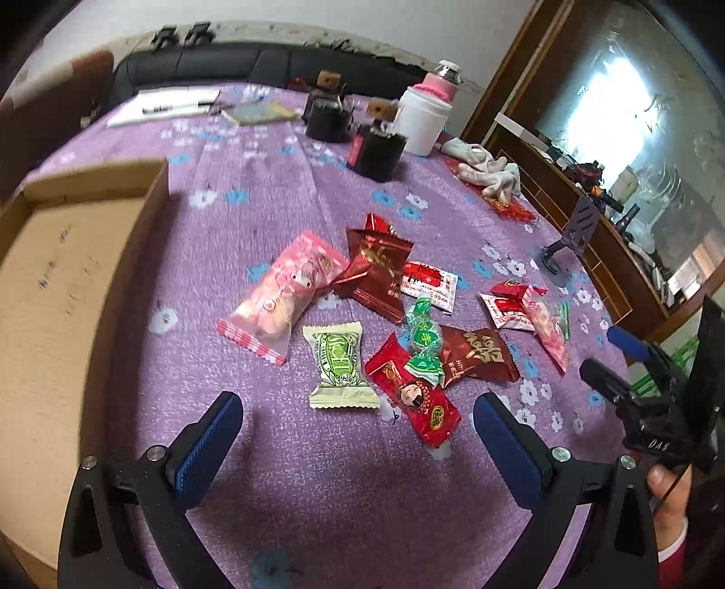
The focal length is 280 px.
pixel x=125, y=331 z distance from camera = 12 centimetres
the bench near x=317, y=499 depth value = 11 centimetres
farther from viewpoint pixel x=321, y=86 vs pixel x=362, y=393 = Pixel x=321, y=86
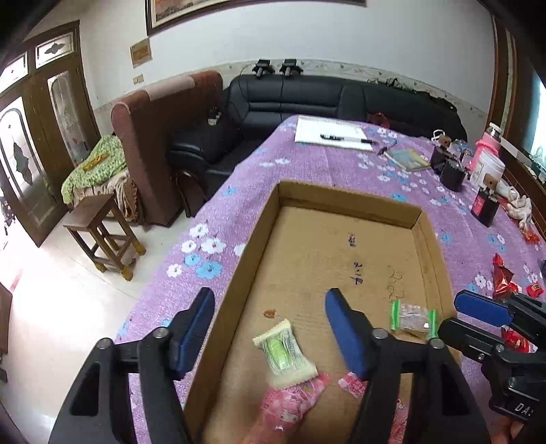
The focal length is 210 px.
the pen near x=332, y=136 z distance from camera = 45 centimetres
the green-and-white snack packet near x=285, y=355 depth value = 14 centimetres
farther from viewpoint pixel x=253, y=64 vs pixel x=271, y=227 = Pixel x=253, y=64
